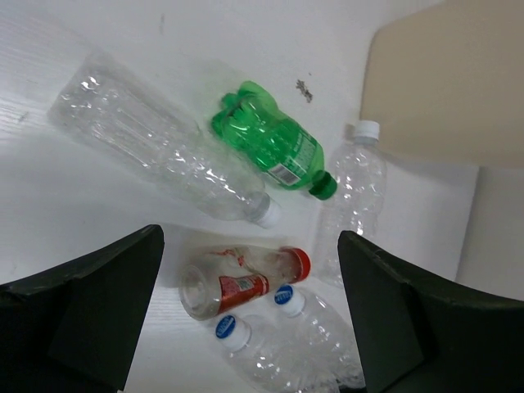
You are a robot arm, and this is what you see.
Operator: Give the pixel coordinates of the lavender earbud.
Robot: The camera can't see the lavender earbud from here.
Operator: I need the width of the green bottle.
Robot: It measures about 0.056 m.
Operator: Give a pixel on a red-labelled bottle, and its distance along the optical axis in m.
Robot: (237, 282), 0.282 m
